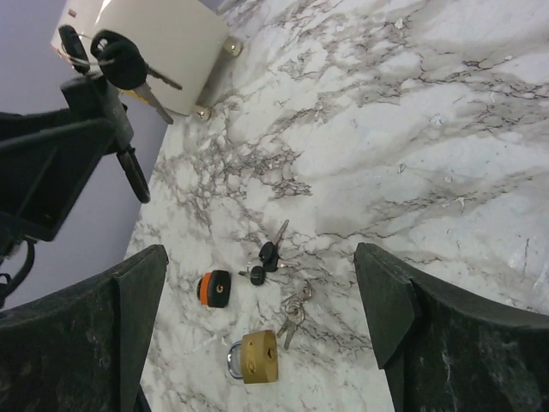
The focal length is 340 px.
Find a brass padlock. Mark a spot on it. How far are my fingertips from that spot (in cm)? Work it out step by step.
Where the fingertips would meet: pixel (260, 249), depth ≈ 14.9 cm
Brass padlock: pixel (258, 345), depth ≈ 33.2 cm
Forward = object depth - fingertip depth = 33.2 - 14.9 = 18.3 cm
Right of the fingertips ≈ -1.0 cm
Down from the fingertips ≈ 11.8 cm
Total distance = √(forward² + right² + down²) = √(18.3² + (-1.0)² + 11.8²) = 21.8 cm
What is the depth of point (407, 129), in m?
0.29
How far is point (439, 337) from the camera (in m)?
0.07
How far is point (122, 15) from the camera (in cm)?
46.6
